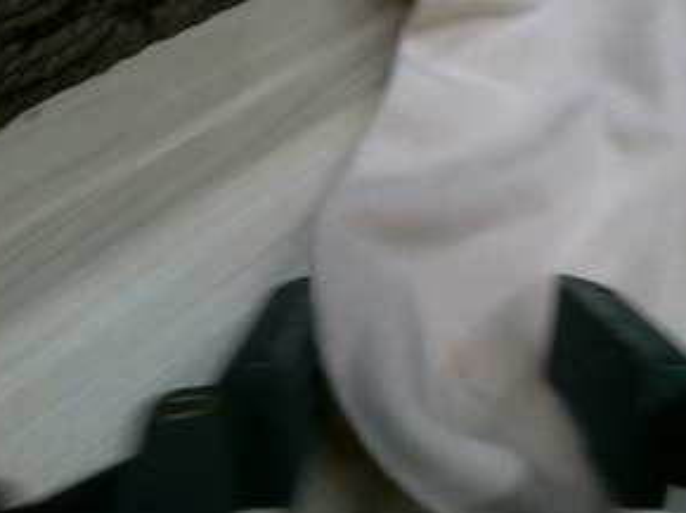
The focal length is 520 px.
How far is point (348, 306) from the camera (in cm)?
9.7
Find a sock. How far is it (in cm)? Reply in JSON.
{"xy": [512, 185], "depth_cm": 11.1}
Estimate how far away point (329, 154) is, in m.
0.132
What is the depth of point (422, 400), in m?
0.092
